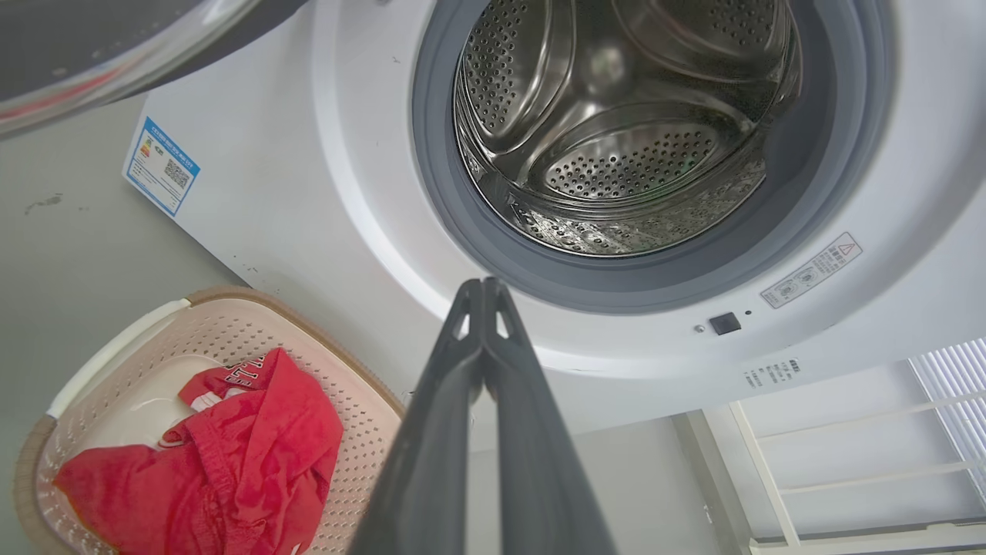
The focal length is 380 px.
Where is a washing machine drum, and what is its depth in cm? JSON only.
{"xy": [632, 122], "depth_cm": 64.6}
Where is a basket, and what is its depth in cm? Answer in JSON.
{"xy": [217, 328], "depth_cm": 40.1}
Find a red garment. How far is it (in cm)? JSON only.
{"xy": [224, 494], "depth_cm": 32.2}
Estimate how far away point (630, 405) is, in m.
0.442
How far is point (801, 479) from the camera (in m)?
1.549
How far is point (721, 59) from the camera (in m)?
0.556
